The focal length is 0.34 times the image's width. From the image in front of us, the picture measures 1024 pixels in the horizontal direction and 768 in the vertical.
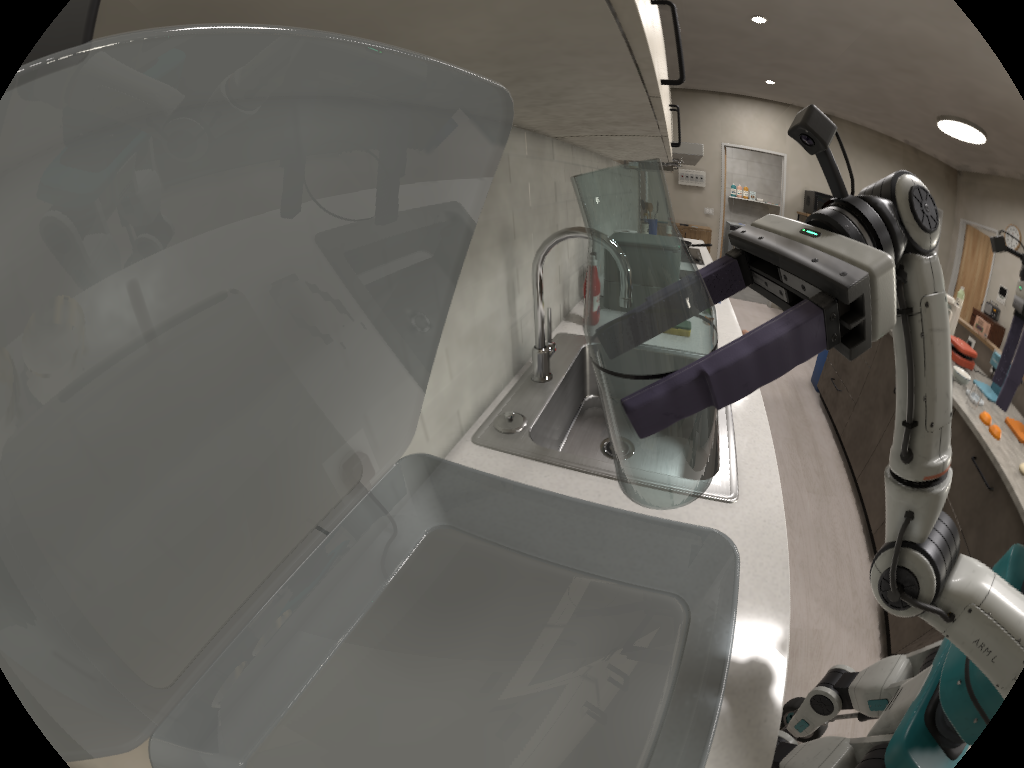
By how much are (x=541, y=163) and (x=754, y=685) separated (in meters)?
1.108

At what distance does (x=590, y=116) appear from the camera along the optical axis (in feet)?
1.755

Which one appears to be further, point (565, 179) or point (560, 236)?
point (565, 179)

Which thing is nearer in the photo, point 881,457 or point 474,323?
point 474,323

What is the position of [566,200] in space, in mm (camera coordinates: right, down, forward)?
(174, -585, 1013)

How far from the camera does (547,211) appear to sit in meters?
0.887

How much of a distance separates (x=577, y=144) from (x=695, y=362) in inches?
44.93

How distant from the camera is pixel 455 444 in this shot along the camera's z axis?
0.668m

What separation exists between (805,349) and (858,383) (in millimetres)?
2354

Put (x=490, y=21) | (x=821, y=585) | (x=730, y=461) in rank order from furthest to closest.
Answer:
(x=821, y=585)
(x=730, y=461)
(x=490, y=21)

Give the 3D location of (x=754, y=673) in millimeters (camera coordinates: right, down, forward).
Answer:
(290, 346, 247)

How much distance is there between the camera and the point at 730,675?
0.256 m

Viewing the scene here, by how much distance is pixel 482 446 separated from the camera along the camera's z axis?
660 millimetres

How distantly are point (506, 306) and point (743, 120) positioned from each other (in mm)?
4430

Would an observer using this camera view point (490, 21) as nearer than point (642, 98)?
Yes

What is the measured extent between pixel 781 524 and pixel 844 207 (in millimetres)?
497

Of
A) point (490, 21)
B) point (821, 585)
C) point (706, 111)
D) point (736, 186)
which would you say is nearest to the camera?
point (490, 21)

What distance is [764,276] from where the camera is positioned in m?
0.194

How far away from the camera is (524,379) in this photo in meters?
0.851

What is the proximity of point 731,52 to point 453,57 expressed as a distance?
3.307 meters

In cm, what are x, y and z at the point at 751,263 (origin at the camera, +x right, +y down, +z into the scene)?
(17.6, -8.9, 20.7)

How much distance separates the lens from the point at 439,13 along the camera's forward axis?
14.3cm

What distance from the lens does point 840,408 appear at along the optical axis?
63.75 inches
